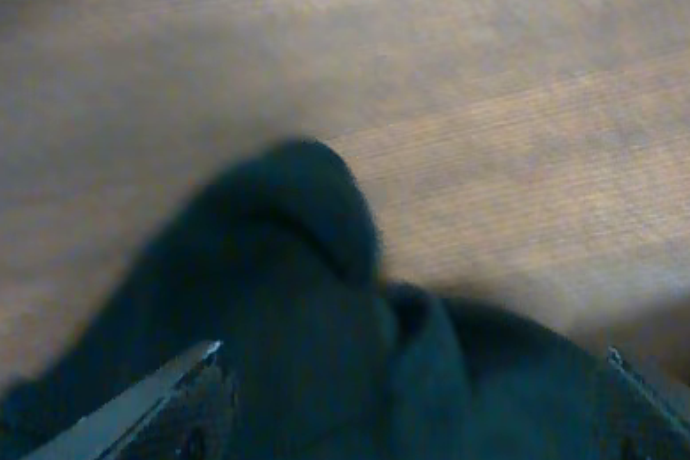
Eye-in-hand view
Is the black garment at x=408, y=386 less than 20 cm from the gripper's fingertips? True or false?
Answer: true
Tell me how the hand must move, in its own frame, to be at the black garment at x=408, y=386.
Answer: 0.1 cm to the left; 5.9 cm down; 5.5 cm forward
